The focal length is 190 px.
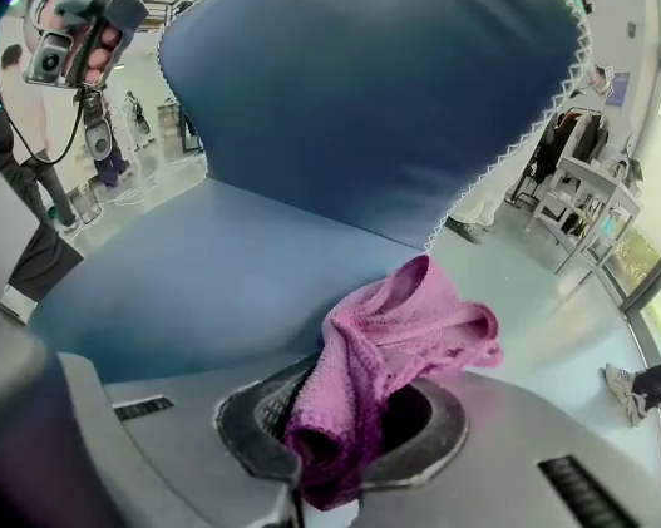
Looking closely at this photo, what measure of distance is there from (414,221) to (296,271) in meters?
0.129

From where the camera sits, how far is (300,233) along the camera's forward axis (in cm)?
20.9

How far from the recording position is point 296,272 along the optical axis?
175mm

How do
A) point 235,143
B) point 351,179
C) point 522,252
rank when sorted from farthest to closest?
1. point 522,252
2. point 235,143
3. point 351,179

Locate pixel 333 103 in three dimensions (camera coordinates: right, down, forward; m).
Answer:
(-0.001, -0.151, 0.145)

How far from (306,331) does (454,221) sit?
134.2 cm

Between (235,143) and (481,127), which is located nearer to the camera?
(481,127)

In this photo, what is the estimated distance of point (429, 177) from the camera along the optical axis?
0.148 metres

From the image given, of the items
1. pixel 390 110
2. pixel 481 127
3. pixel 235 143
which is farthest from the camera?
pixel 235 143

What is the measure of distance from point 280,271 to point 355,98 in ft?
0.571

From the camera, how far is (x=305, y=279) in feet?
0.561

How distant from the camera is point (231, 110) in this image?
19.1 cm

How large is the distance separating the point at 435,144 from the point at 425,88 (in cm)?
4.7

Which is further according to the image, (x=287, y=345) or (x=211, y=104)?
(x=211, y=104)

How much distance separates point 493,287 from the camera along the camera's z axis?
29.44 inches

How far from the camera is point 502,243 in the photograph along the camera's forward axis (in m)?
1.036

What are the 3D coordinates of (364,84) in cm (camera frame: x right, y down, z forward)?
(2.6, -15.4, 12.2)

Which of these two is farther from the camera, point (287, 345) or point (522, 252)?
point (522, 252)

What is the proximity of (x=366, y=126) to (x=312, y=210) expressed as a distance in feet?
0.388

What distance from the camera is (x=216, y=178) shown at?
28.8 cm

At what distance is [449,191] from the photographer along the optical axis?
14.6cm

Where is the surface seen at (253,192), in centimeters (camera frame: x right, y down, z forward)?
(-11.5, -10.5, 26.2)

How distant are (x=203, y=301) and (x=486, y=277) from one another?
1114 mm
